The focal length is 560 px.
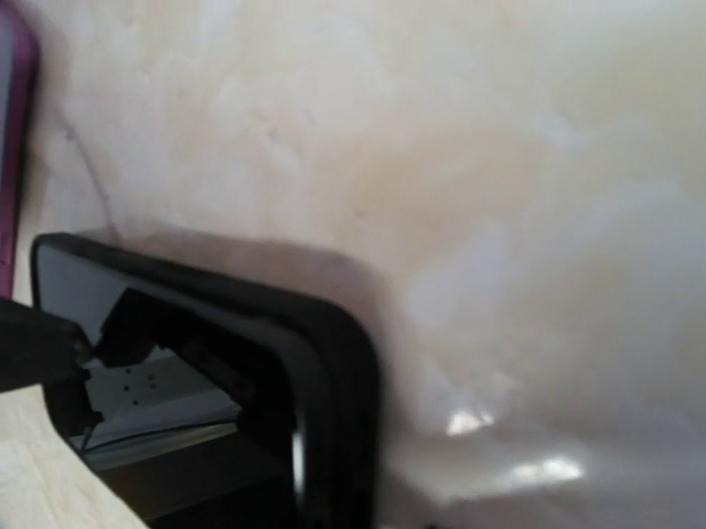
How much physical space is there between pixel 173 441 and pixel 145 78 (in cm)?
9.4

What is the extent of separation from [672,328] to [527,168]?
29 millimetres

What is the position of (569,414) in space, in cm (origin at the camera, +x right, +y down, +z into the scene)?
(3.2, 2.2, 7.6)

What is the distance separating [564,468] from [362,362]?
0.122 feet

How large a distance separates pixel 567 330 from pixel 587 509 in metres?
0.027

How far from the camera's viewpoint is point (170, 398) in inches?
5.06

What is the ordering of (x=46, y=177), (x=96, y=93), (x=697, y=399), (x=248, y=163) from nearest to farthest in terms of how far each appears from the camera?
(x=697, y=399) → (x=248, y=163) → (x=96, y=93) → (x=46, y=177)

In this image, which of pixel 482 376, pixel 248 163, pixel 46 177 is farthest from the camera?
pixel 46 177

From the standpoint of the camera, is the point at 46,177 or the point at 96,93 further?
the point at 46,177

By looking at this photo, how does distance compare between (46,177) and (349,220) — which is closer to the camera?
(349,220)

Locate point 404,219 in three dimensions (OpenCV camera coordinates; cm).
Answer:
(0.9, -0.7, 9.2)

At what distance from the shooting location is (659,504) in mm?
68

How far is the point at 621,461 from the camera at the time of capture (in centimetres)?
7.2

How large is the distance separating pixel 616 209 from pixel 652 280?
0.034 ft

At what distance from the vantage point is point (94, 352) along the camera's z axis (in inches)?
6.07

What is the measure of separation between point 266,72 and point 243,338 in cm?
5.3

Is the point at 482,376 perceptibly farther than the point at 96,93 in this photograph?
No

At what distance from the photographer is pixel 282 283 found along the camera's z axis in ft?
0.371

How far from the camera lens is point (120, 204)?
156 mm

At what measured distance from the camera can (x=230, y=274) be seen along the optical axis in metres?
0.124

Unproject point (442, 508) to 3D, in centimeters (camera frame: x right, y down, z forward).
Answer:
(1.7, 4.3, 9.3)

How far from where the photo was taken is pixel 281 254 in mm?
112

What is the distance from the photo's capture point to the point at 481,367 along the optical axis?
85mm
